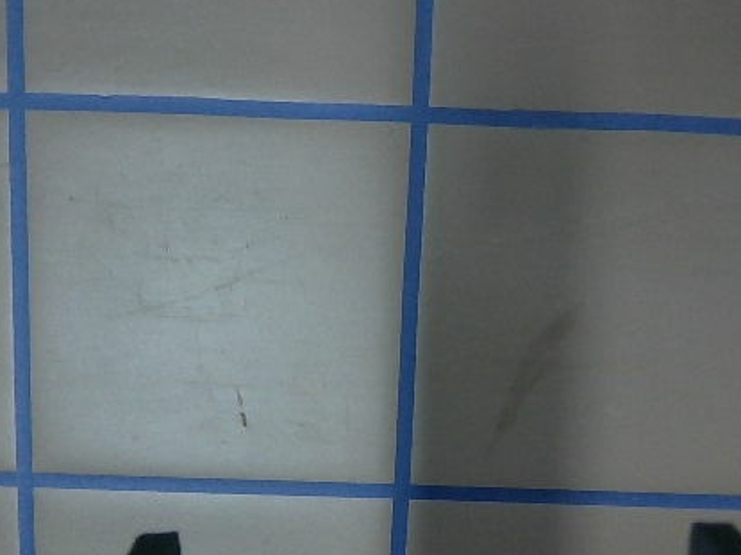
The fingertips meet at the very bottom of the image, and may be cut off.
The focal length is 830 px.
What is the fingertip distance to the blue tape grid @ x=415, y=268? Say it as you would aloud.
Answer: fourteen inches
